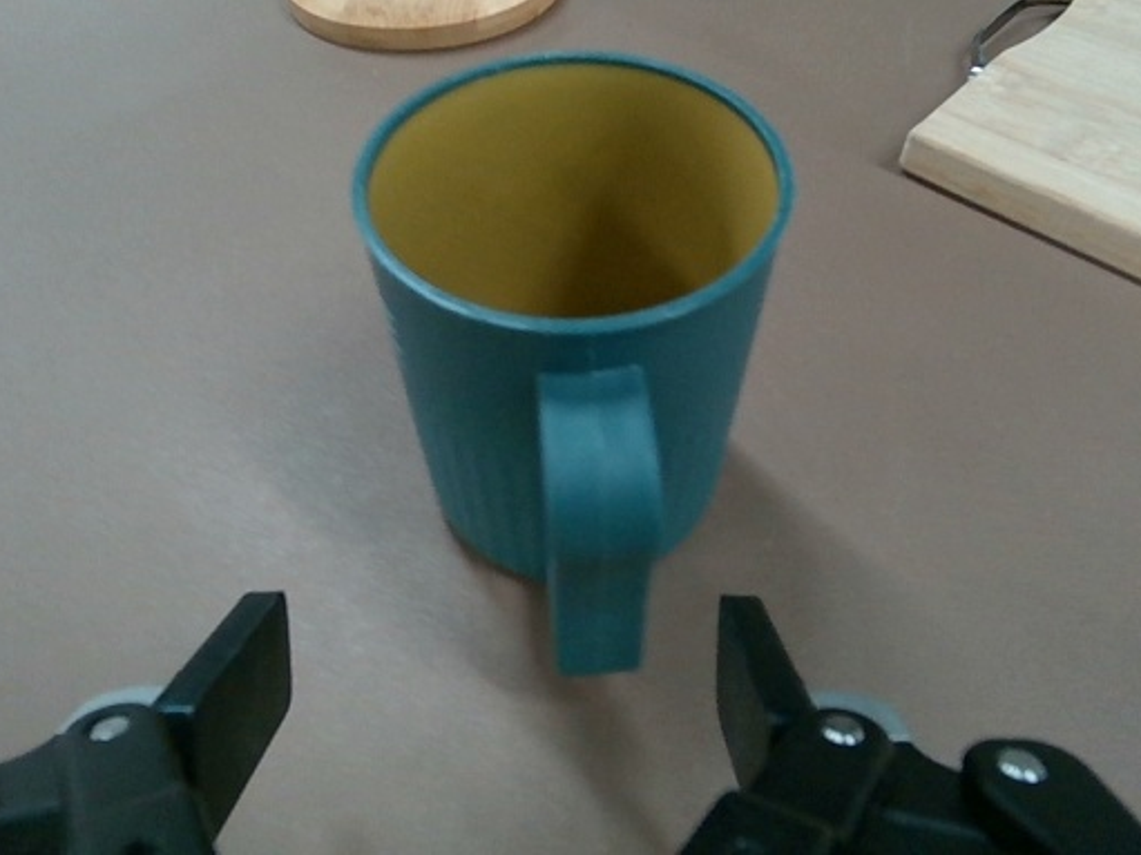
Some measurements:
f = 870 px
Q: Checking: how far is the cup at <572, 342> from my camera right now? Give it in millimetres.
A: Close to 137 millimetres.
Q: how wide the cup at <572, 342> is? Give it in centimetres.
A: Probably around 7.1 centimetres.
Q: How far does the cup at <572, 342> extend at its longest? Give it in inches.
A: Somewhere around 4.6 inches.
